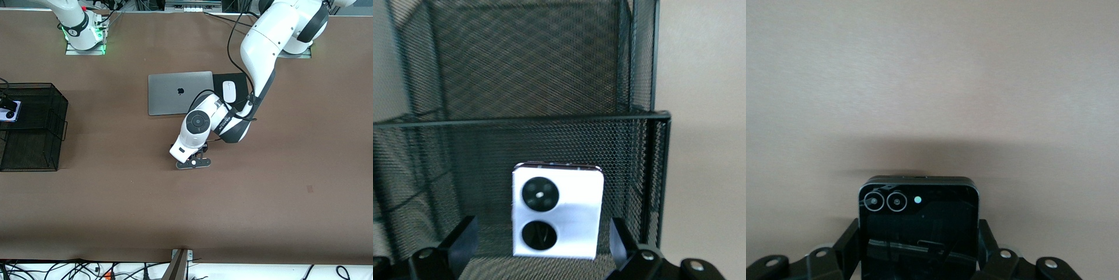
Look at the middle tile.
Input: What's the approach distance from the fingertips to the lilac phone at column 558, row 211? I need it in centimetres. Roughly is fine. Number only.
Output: 3
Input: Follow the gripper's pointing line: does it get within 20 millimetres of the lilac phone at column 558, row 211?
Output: Yes.
